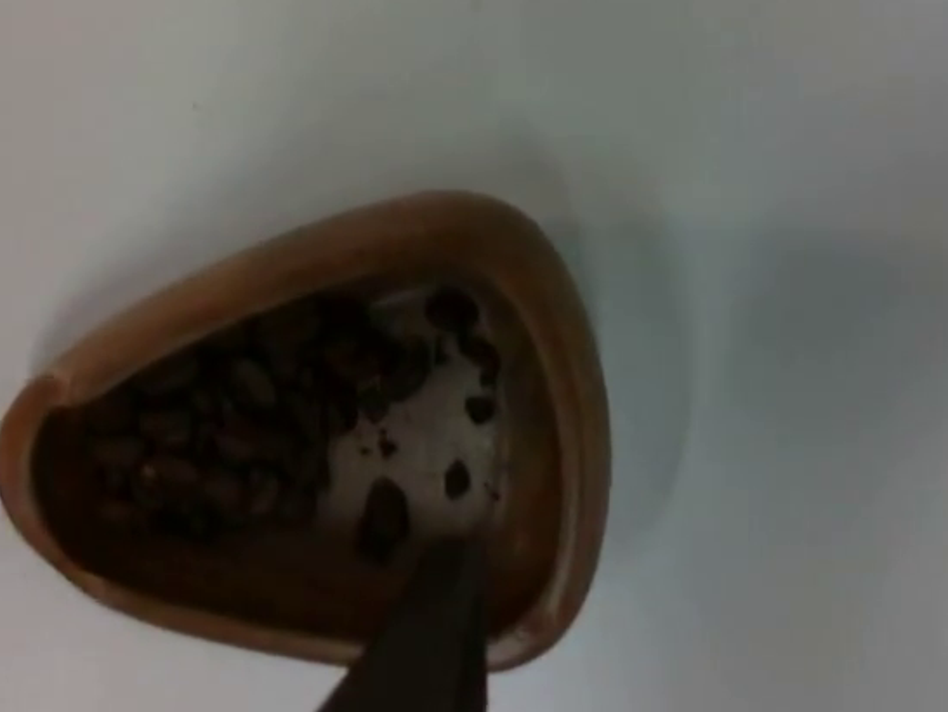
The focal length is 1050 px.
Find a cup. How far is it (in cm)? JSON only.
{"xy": [532, 297], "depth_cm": 16.2}
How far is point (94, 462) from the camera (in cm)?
17.5
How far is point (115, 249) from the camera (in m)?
0.18
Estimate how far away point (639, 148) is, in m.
0.18
